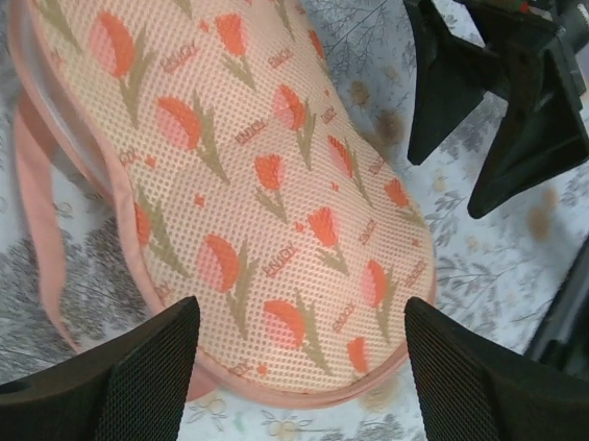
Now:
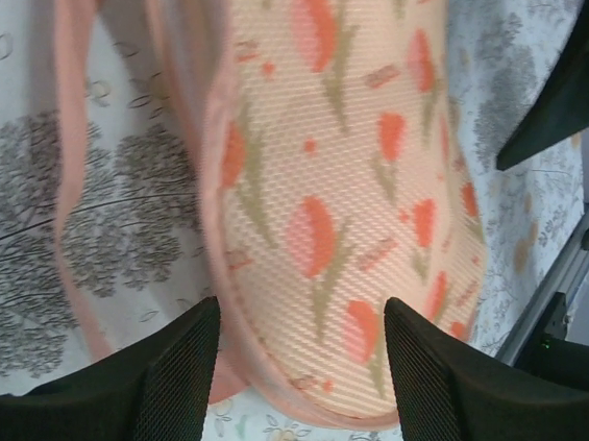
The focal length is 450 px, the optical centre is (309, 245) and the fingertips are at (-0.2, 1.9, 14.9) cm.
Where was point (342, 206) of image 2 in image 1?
[238, 234]
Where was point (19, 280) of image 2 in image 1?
[37, 338]
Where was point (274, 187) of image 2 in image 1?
[178, 236]
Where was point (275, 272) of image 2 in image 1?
[193, 294]
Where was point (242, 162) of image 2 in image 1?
[149, 226]
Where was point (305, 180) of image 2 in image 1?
[202, 225]
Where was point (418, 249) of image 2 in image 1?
[325, 249]
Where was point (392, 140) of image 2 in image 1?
[272, 174]
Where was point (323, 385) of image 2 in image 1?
[258, 369]
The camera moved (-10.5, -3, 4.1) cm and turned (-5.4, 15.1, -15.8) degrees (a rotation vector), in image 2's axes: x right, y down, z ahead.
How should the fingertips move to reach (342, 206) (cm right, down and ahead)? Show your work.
In image 1: (238, 234)
Lens distortion: small
With the camera's turn undone = (238, 234) rotated by (5.4, -15.1, 15.8) degrees = (121, 151)
Shift in x = 121 - 342 = -221 px
Pixels from centre = 121 - 309 = -188 px
Depth = (focal length × move right - pixels from centre × move ahead) / shift = (450 × (-10.5) - (-188) × 4.1) / (-221) = (-4725 - (-770.8)) / (-221) = -3954.2 / (-221) = 17.9 cm
Right of the camera = (x - centre x) × depth / focal length = (342 - 309) × 17.9 / 450 = 1.3 cm
Down from the camera = (y - centre y) × depth / focal length = (206 - 245) × 17.9 / 450 = -1.6 cm
Offset = (right, down, depth) - fingertips = (1.3, -1.6, 17.9) - (-0.2, 1.9, 14.9) = (1.5, -3.5, 3.0) cm
Between the fingers? no
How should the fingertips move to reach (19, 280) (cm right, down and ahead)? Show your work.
In image 1: (37, 338)
Lens distortion: small
With the camera's turn undone = (37, 338) rotated by (5.4, -15.1, 15.8) degrees = (-171, 198)
Shift in x = -171 - 19 = -190 px
Pixels from centre = -171 - 309 = -480 px
Depth = (focal length × move right - pixels from centre × move ahead) / shift = (450 × (-10.5) - (-480) × 4.1) / (-190) = (-4725 - (-1968)) / (-190) = -2757 / (-190) = 14.5 cm
Right of the camera ≈ -9.5 cm
Down from the camera ≈ 1.2 cm
Offset = (right, down, depth) - fingertips = (-9.5, 1.2, 14.5) - (-0.2, 1.9, 14.9) = (-9.3, -0.7, -0.4) cm
Between the fingers? no
